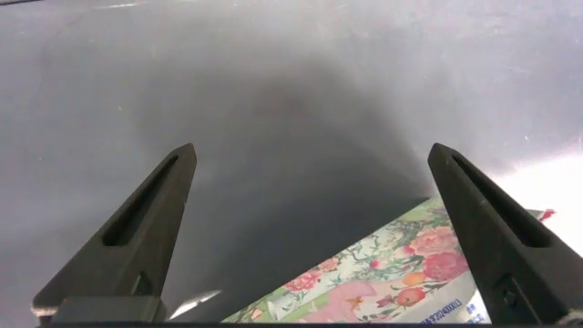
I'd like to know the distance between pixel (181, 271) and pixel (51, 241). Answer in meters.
Around 0.061 meters, point to point.
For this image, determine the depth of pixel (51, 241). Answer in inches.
Depth: 5.5 inches.
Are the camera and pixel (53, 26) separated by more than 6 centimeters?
yes
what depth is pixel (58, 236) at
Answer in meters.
Its depth is about 0.141 meters.
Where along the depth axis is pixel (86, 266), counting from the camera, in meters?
Roughly 0.071 meters.
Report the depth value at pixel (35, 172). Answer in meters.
Maybe 0.137 meters.
